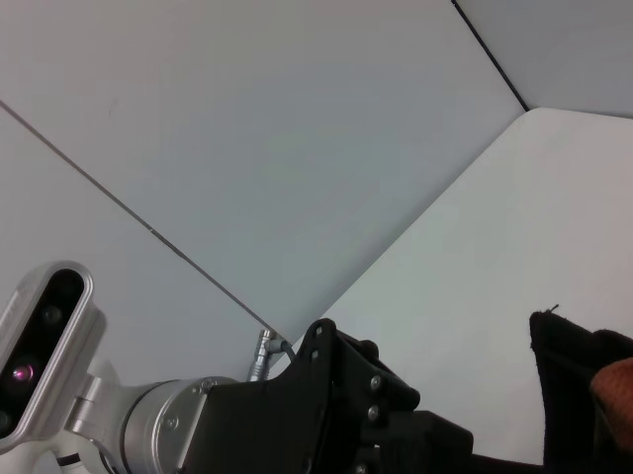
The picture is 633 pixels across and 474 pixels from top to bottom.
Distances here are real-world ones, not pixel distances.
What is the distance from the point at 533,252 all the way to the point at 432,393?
6.15 inches

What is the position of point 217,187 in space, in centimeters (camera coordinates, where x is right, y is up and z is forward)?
(-11.1, 5.4, 62.4)

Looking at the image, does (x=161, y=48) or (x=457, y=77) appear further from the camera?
(x=457, y=77)

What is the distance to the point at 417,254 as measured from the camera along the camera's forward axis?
67.4 cm

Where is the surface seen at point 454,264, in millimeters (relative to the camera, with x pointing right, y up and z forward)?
(134, -26, 614)

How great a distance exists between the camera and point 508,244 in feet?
1.890

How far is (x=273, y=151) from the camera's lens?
0.635 m

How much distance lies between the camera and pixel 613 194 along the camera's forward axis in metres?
0.526

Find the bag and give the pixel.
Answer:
(574, 361)

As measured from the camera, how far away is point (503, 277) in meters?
0.549

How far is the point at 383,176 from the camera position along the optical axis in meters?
0.698

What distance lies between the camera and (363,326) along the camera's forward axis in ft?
2.138

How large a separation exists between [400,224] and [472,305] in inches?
7.81

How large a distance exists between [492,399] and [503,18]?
0.386 m

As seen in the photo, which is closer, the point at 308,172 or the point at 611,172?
the point at 611,172

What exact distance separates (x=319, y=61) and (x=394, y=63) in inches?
3.44

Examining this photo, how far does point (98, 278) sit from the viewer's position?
23.98 inches
